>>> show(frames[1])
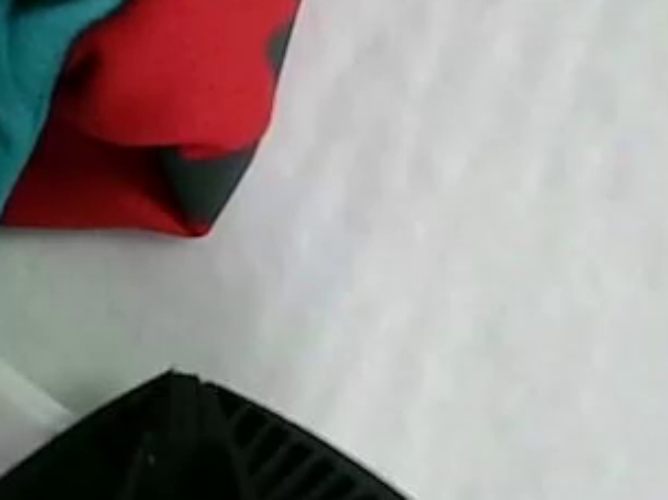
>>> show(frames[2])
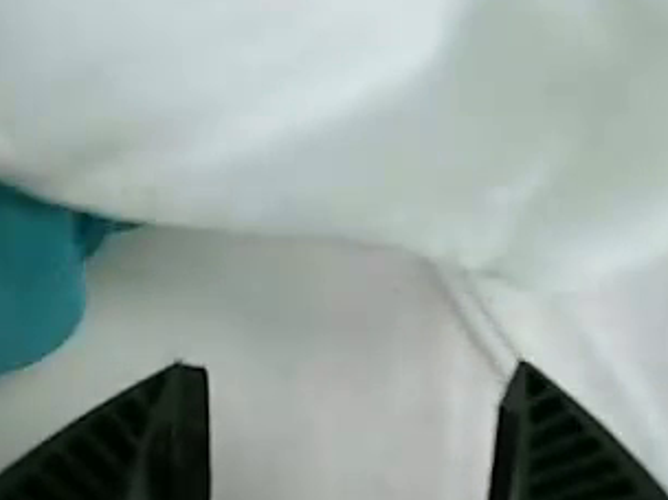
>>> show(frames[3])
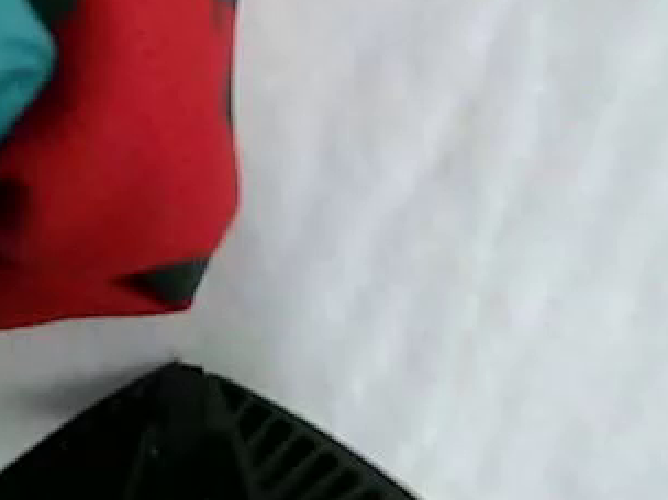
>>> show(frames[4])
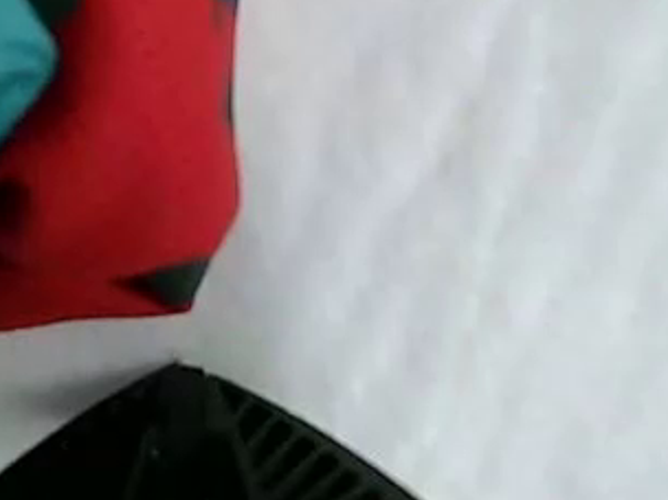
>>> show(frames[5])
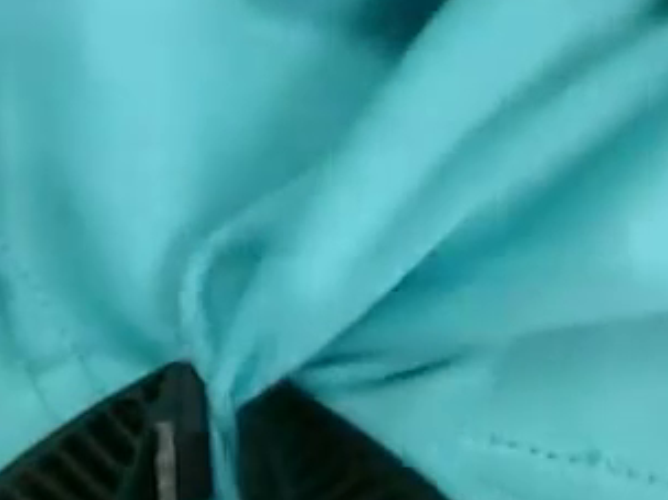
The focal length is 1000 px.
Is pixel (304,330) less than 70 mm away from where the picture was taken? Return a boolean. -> false
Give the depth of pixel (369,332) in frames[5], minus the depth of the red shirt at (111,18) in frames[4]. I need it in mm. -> 49 mm
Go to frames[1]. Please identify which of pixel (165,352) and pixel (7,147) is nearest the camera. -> pixel (7,147)
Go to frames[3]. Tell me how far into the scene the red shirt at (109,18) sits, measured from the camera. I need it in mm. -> roughly 77 mm
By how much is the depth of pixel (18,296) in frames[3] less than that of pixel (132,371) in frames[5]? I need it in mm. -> 33 mm
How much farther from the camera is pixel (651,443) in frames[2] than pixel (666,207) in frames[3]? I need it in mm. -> 78 mm
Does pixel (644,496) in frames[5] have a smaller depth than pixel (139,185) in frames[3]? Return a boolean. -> false
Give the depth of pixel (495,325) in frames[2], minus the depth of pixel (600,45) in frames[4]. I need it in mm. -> 80 mm
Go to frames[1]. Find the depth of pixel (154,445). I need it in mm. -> roughly 113 mm
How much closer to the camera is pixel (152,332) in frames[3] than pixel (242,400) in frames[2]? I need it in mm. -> 78 mm
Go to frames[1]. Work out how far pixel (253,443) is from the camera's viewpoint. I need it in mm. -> roughly 113 mm
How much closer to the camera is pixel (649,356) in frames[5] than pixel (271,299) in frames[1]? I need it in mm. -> 27 mm
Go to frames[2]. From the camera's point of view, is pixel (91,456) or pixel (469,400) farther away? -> pixel (469,400)
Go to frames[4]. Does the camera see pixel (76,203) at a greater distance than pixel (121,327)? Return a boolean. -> false
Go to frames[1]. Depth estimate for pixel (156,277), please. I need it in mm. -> roughly 148 mm
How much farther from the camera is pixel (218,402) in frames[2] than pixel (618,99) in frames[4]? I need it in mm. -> 85 mm
